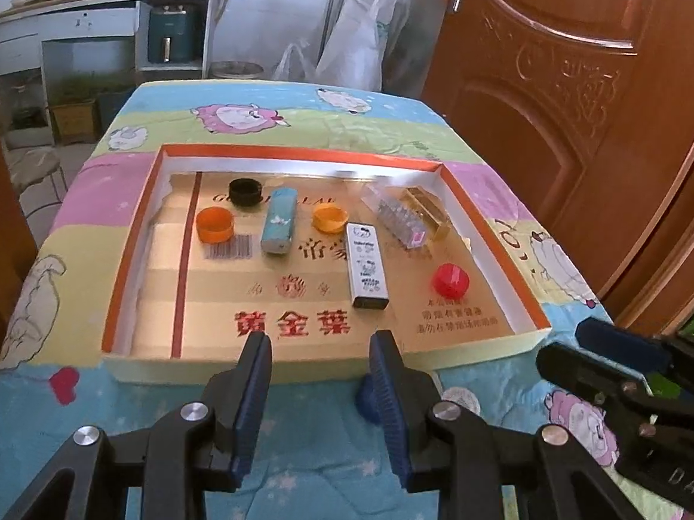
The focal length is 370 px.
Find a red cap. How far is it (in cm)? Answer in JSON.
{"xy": [452, 279], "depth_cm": 28.0}
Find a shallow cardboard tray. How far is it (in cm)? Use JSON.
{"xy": [119, 282], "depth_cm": 20.3}
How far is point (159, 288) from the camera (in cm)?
23.5
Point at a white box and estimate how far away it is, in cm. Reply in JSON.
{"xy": [368, 271], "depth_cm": 26.7}
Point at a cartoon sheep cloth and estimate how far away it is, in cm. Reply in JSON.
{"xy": [266, 504], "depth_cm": 15.2}
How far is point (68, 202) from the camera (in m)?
0.28
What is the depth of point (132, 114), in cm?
43.8
